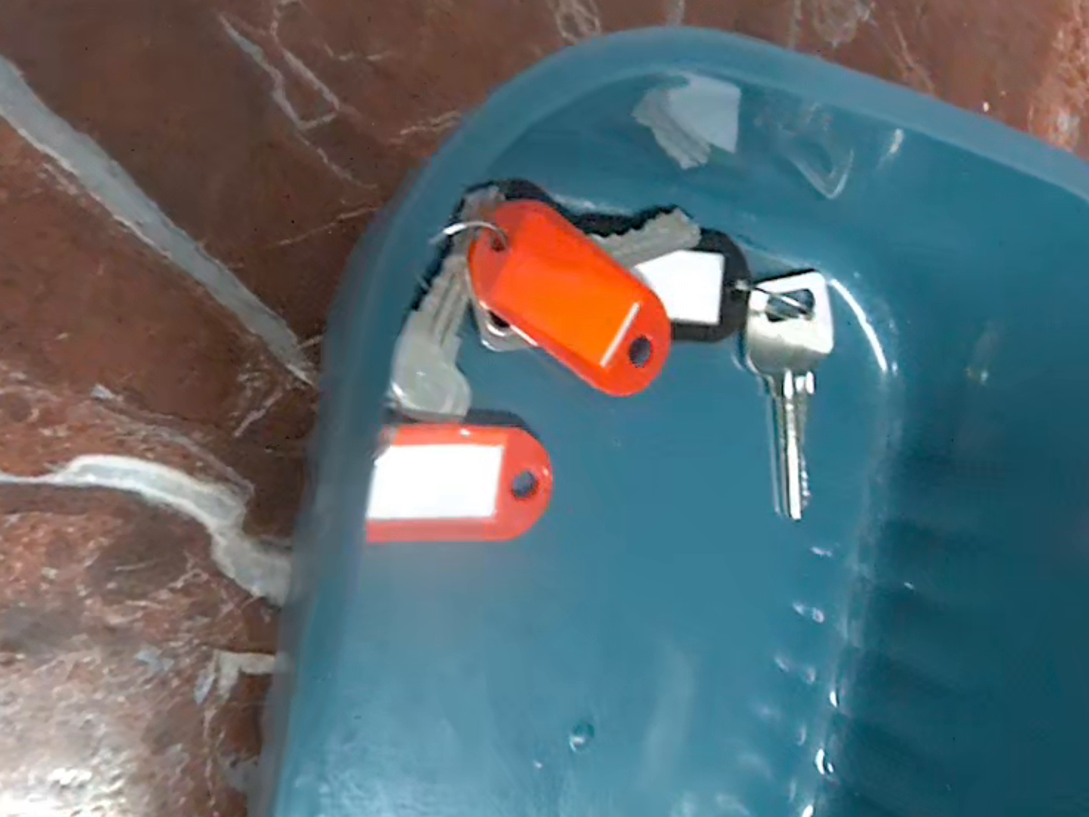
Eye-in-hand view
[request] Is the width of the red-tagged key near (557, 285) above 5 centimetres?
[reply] No
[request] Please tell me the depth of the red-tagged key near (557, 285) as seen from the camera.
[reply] 19.4 centimetres
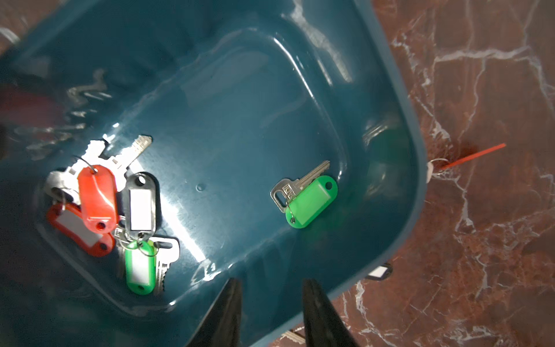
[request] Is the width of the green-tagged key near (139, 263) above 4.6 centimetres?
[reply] No
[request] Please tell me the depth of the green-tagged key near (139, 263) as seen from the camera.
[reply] 15.5 centimetres
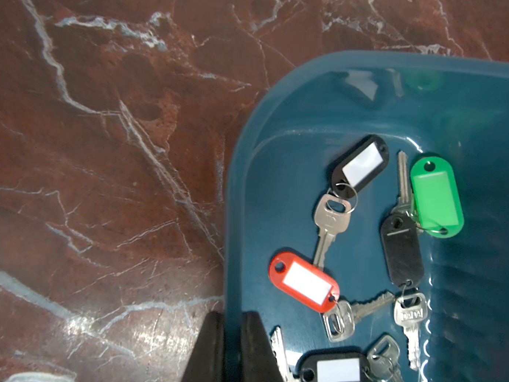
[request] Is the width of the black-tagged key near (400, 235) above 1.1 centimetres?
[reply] Yes
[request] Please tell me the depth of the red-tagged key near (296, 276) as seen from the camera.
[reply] 15.2 centimetres
